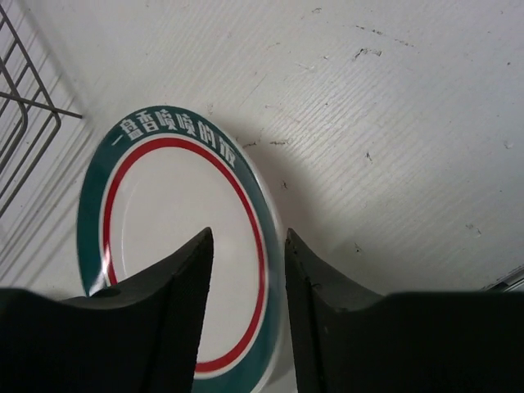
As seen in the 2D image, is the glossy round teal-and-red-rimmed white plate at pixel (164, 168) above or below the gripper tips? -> above
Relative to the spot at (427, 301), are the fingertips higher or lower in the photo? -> higher
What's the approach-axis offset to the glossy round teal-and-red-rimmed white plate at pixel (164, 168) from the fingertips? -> 78 mm
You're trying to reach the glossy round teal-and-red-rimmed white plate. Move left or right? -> left
